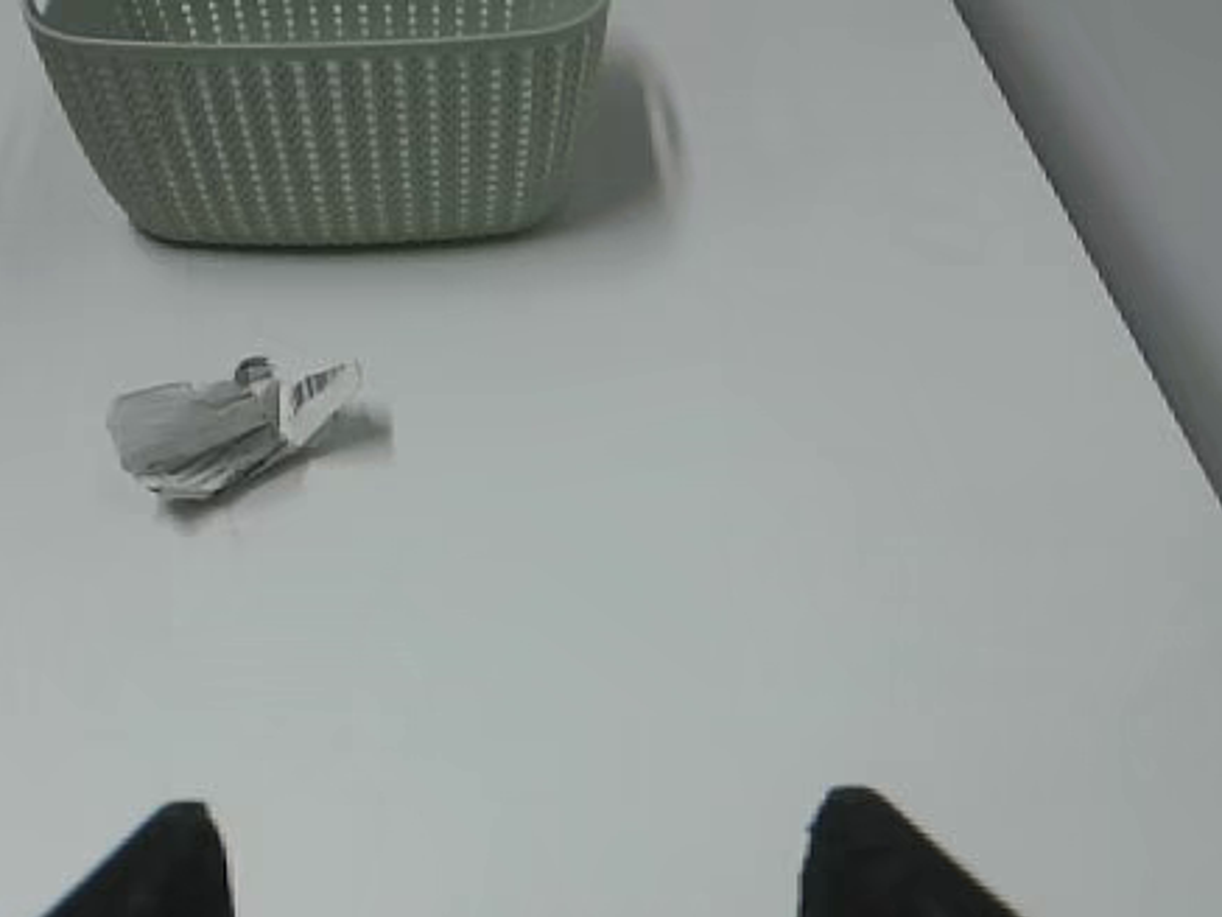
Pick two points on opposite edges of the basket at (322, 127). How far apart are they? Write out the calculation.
True size ≈ 16.8 cm
Edges: (71, 124), (580, 124)
Size in pixels = 580 - 71 = 509 px
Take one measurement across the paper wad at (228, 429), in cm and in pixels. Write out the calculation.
True size ≈ 7.6 cm
Edges: (119, 461), (356, 392)
Size in pixels = √((356 - 119)² + (461 - 392)²) = 247 px
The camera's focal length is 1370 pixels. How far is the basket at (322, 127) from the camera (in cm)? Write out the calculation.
Depth = focal length · true size / size in pixels = 1370 · 16.8 / 509 = 45.2 cm
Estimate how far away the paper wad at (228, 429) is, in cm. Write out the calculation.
Depth = focal length · true size / size in pixels = 1370 · 7.6 / 247 = 42.2 cm
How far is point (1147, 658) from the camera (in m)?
0.397
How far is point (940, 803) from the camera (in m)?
0.367
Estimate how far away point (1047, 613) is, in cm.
40.6
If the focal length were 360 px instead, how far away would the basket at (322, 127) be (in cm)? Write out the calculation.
Depth = focal length · true size / size in pixels = 360 · 16.8 / 509 = 11.9 cm
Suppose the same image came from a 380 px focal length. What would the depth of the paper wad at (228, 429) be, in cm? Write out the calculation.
Depth = focal length · true size / size in pixels = 380 · 7.6 / 247 = 11.7 cm
